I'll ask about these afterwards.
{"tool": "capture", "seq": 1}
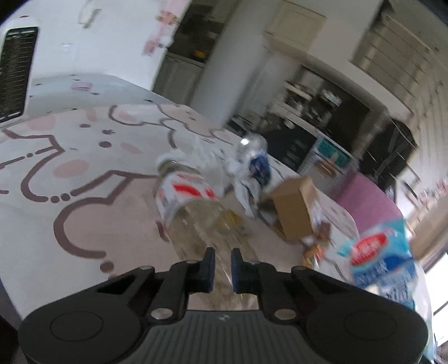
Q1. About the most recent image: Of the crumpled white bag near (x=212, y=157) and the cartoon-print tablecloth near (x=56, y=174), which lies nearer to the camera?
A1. The cartoon-print tablecloth

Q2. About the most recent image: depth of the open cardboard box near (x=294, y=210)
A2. Approx. 30.6 cm

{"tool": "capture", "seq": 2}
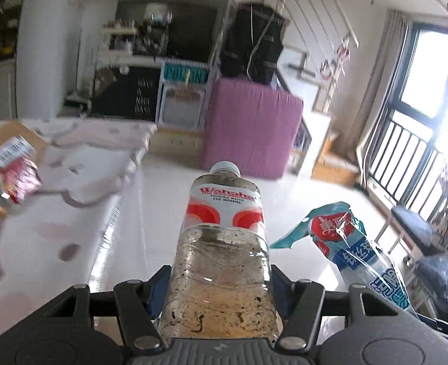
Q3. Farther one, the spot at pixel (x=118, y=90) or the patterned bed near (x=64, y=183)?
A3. The spot at pixel (x=118, y=90)

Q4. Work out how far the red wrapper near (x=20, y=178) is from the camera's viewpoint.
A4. Approx. 25.0 cm

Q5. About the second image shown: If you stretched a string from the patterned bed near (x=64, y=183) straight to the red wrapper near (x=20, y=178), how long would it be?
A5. Approx. 7.2 cm

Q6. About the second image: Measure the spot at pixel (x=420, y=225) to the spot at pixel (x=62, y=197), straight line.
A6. Approx. 184.3 cm

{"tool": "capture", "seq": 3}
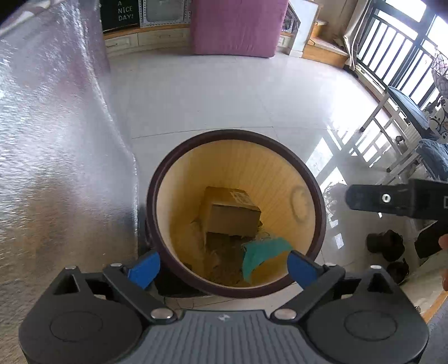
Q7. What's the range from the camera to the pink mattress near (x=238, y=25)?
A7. Approx. 117.6 cm

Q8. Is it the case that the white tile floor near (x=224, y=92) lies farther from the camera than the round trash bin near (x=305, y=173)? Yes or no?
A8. Yes

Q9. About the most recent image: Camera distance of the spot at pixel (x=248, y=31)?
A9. Approx. 123.4 cm

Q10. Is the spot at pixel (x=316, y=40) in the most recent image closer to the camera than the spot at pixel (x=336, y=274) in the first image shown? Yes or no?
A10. No

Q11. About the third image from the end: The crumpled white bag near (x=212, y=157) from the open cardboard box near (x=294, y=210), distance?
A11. Approx. 15.9 cm

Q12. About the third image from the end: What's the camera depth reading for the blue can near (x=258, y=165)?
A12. Approx. 36.0 cm

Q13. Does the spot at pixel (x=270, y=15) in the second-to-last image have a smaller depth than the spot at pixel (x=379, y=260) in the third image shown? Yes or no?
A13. No

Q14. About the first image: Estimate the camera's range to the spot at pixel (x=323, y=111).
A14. Approx. 183.3 cm

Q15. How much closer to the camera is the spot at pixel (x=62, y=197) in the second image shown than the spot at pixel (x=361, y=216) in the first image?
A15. 139.9 cm

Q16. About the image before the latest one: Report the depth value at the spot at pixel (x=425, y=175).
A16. Approx. 180.3 cm

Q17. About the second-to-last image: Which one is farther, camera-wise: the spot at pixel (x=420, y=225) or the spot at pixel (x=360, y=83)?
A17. The spot at pixel (x=360, y=83)

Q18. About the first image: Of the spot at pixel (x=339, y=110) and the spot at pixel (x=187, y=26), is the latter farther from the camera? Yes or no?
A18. Yes

